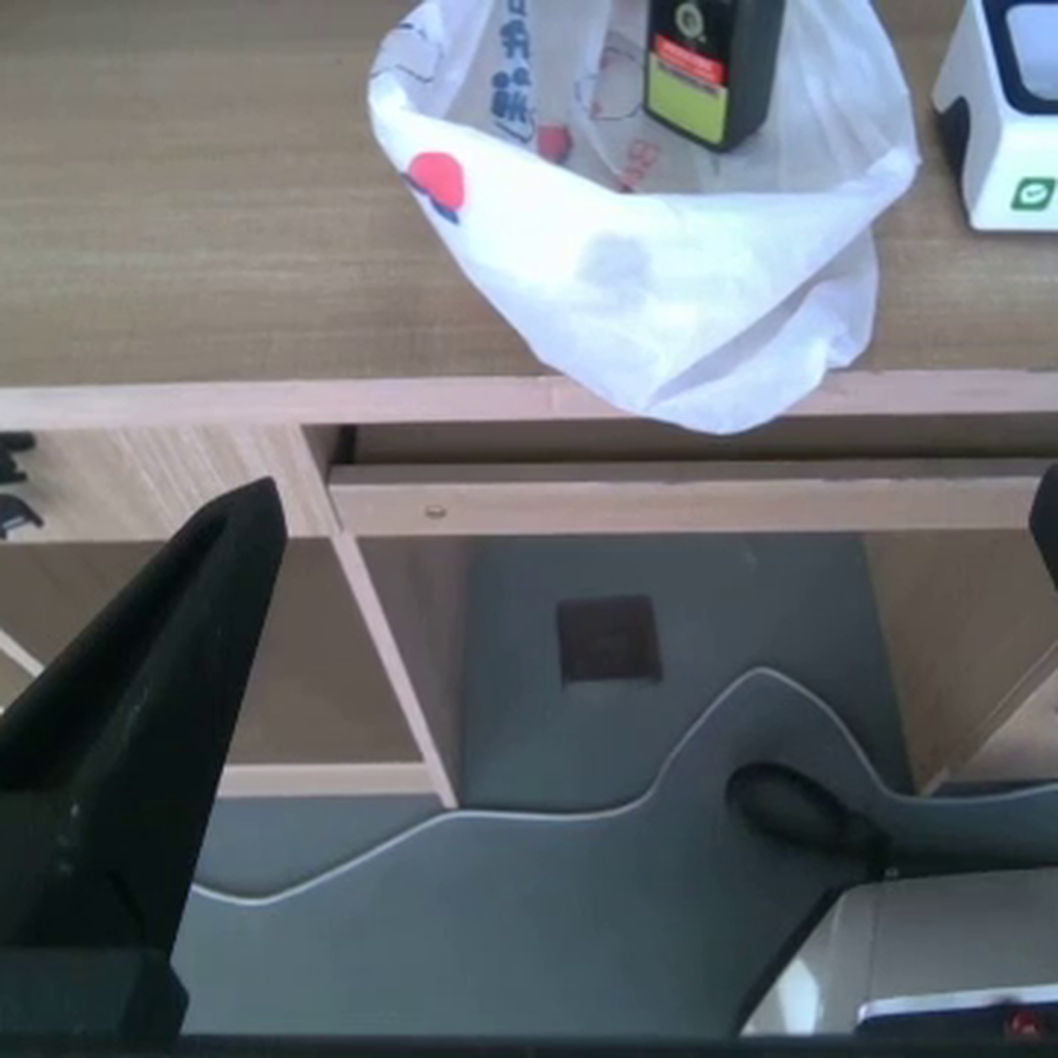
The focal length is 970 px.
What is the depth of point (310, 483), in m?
0.52
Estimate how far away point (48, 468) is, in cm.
49.6
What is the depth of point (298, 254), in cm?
47.0
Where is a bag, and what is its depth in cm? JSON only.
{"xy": [671, 260], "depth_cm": 36.9}
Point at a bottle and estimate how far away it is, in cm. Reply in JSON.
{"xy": [718, 119], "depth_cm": 49.1}
